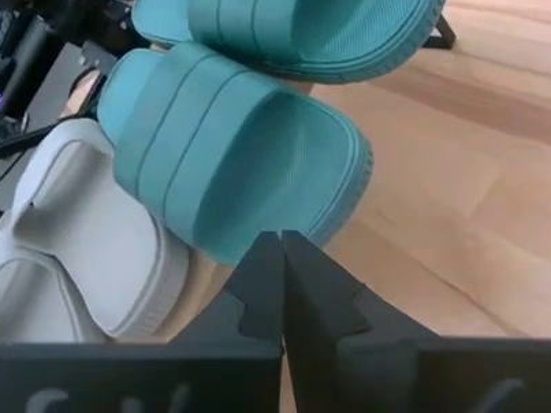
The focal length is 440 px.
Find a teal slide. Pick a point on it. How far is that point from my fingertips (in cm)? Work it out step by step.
Where the fingertips would meet: at (283, 245), depth ≈ 10.9 cm
Teal slide: at (241, 160), depth ≈ 22.6 cm
Forward = object depth − fingertip depth = 22.6 − 10.9 = 11.7 cm
Right of the fingertips ≈ -1.0 cm
Down from the fingertips ≈ -2.3 cm
Total distance = √(forward² + right² + down²) = √(11.7² + (-1.0)² + (-2.3)²) = 12.0 cm
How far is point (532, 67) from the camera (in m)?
0.320
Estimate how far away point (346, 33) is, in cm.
22.7
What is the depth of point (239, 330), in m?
0.061
